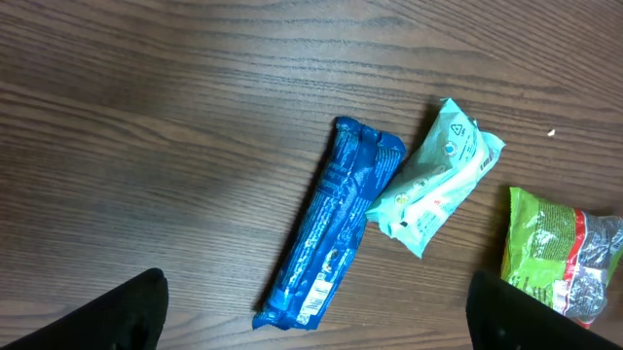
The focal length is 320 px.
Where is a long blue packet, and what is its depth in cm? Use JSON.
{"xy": [368, 150], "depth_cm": 24.5}
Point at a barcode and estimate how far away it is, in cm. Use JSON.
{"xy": [321, 288], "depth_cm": 27.0}
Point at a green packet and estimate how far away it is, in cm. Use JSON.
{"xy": [563, 251], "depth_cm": 30.8}
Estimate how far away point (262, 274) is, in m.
0.280
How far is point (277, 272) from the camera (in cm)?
28.4
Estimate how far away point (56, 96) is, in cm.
20.4
